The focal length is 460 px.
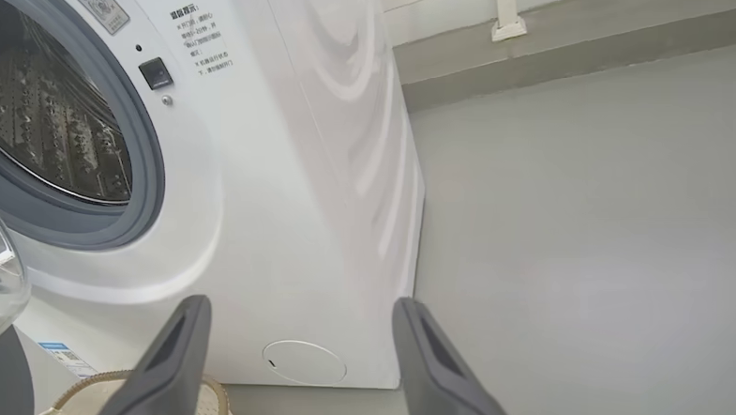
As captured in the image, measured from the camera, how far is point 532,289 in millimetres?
669

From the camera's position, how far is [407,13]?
1.267 m

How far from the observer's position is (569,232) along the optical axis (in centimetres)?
73.6

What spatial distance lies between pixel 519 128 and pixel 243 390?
0.728 meters

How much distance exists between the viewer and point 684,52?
1.029 metres

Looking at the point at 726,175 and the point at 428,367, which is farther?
the point at 726,175

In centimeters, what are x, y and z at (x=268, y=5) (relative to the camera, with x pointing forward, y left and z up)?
(34.5, 7.3, 14.4)

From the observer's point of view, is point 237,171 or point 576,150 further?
point 576,150

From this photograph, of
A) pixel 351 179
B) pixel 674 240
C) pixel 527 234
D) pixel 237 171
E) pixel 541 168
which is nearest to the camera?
pixel 237 171

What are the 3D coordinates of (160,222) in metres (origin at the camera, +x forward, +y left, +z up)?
(0.460, 0.217, -0.013)

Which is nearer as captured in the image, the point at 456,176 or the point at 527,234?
the point at 527,234

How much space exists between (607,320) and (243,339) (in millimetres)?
444

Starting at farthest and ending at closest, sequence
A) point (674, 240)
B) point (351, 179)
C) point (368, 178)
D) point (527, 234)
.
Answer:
point (527, 234) > point (674, 240) > point (368, 178) > point (351, 179)

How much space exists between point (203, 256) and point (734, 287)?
61.1 cm

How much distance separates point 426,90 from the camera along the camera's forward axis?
1156mm

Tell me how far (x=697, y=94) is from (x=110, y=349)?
106.9cm

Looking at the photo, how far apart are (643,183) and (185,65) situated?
0.703m

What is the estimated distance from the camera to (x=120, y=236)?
1.580ft

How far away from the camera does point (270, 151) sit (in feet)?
1.188

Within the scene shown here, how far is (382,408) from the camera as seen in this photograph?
570mm

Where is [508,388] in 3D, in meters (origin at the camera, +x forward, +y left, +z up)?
(0.556, -0.165, -0.213)

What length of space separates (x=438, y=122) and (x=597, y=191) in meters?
0.419

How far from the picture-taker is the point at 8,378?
363 millimetres
